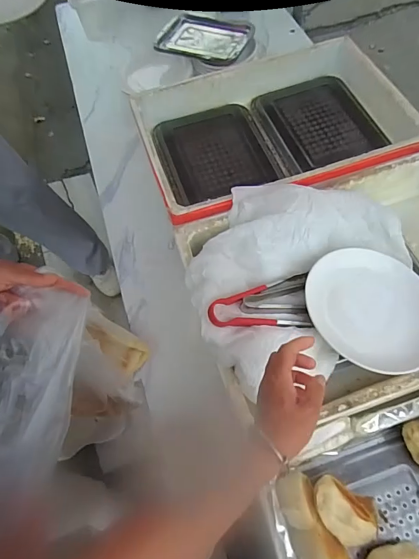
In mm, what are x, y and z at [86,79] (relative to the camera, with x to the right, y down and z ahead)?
(-367, -594, 1159)

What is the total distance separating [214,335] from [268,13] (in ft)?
3.63

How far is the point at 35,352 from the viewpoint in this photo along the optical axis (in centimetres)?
44.4

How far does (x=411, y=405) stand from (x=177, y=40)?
3.543ft

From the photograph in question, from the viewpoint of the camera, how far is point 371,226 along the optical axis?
72.0cm

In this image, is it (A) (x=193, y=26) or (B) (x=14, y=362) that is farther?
(A) (x=193, y=26)

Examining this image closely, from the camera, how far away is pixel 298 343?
472 mm

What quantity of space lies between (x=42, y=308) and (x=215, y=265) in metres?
0.28

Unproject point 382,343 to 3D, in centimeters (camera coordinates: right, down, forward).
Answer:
(27.5, 10.2, 61.7)

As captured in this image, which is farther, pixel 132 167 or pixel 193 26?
pixel 193 26

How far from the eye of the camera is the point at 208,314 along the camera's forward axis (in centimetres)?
59.0

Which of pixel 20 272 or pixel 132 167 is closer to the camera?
pixel 20 272

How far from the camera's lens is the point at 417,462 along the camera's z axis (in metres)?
0.60

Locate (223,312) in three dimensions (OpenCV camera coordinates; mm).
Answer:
(22, 51, 605)

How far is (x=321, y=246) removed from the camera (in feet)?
2.24

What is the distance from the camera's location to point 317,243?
682 mm

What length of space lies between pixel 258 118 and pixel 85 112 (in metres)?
0.51

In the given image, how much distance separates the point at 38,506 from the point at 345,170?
2.441 feet

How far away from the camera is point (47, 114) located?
7.150 feet

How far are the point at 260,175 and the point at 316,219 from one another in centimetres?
26.2

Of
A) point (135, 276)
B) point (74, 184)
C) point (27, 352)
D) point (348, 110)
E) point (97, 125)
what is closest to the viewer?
point (27, 352)

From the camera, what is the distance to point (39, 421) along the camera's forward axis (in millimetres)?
455

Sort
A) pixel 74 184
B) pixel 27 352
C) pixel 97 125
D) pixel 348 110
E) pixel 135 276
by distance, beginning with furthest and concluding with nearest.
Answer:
1. pixel 74 184
2. pixel 97 125
3. pixel 348 110
4. pixel 135 276
5. pixel 27 352
